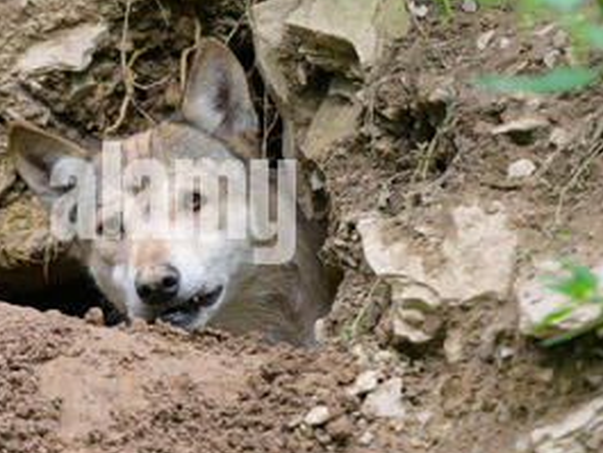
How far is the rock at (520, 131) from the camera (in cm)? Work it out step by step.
Edges: (494, 135), (547, 119)
True size ≈ 16.9 cm
Size in the image = √((547 − 494)² + (135 − 119)²) = 55 px
Focal length ≈ 1180 px
Distance from the camera = focal length × true size ÷ size in the image = 1180 × 16.9 ÷ 55 = 362.6 cm
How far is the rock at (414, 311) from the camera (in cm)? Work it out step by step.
Edges: (416, 284), (416, 346)
True size ≈ 17.6 cm
Size in the image = 346 − 284 = 62 px
Distance from the camera = focal length × true size ÷ size in the image = 1180 × 17.6 ÷ 62 = 335.0 cm
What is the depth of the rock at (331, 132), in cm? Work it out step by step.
Edges: (348, 99), (316, 161)
True size ≈ 27.8 cm
Size in the image = √((348 − 316)² + (161 − 99)²) = 70 px
Distance from the camera = focal length × true size ÷ size in the image = 1180 × 27.8 ÷ 70 = 468.6 cm
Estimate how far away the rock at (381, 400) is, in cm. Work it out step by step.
Edges: (361, 407), (405, 407)
True size ≈ 11.9 cm
Size in the image = 405 − 361 = 44 px
Distance from the camera = focal length × true size ÷ size in the image = 1180 × 11.9 ÷ 44 = 319.1 cm
